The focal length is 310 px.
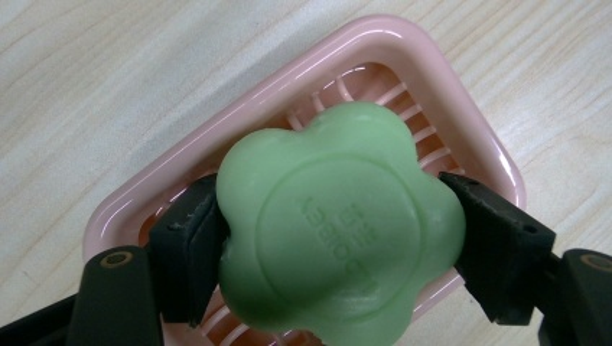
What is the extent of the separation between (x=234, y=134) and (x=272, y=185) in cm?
3.3

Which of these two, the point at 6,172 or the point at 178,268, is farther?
the point at 6,172

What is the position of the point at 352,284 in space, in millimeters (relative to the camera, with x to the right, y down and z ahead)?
(11, 25, 70)

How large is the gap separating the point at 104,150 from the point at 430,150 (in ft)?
0.40

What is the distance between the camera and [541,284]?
68 millimetres

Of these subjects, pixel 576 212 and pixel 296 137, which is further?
pixel 576 212

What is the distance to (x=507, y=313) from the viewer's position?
0.07m

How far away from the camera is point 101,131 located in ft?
0.38

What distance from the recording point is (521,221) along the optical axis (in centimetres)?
6.9

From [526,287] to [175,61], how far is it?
12.8cm

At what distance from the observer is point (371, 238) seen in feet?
0.23

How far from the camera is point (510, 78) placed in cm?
12.8

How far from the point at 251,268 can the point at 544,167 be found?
0.428ft

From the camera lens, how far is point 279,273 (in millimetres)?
71

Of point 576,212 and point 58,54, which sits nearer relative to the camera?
point 58,54

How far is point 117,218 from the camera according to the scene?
0.299 ft

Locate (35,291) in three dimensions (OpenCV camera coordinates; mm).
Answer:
(-103, 45, 118)

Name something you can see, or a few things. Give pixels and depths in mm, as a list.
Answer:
- pink dish [404, 43]: 95 mm
- green soap [335, 224]: 69 mm
